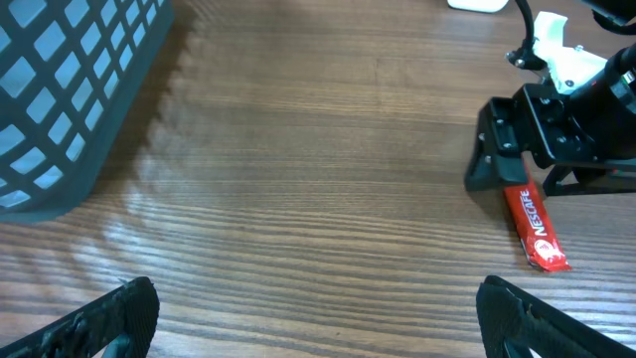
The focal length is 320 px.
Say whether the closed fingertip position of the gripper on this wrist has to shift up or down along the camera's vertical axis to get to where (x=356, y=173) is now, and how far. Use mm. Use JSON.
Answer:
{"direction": "up", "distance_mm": 40}

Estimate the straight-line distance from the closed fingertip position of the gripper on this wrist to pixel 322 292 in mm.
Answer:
162

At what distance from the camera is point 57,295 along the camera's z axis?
9.19 inches

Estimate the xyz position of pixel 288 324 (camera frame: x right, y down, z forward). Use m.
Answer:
(-0.022, 0.106, 0.234)

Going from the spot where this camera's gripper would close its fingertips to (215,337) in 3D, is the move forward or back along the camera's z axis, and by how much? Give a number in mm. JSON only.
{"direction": "forward", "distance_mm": 131}

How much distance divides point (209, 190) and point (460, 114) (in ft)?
0.917

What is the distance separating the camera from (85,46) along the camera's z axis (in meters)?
0.235

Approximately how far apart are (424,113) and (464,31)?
0.183 metres

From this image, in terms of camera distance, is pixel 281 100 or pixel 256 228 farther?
pixel 281 100

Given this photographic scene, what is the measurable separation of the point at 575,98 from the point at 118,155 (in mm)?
372

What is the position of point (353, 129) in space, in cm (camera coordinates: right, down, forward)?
(3.6, -5.2, 33.8)

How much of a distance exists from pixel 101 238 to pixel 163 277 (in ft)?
0.210

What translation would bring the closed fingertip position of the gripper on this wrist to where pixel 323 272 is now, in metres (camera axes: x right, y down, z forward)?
(0.005, 0.040, 0.161)

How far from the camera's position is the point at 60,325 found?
0.065m

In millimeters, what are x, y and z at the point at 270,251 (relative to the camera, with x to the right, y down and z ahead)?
(-39, 58, 263)

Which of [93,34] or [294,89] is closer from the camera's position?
[93,34]

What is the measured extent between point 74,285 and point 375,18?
454mm

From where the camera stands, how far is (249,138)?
1.056 ft

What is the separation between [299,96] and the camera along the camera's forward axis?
357 millimetres

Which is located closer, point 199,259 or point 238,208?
point 199,259

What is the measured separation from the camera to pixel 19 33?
180mm

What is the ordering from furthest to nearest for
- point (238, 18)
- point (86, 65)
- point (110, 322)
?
point (238, 18) > point (86, 65) > point (110, 322)

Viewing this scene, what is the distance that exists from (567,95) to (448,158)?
0.116m

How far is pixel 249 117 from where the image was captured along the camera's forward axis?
1.104ft

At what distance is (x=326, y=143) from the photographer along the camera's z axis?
32.5cm

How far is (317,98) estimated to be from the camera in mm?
358

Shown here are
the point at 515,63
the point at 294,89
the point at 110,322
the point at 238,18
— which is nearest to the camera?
the point at 110,322
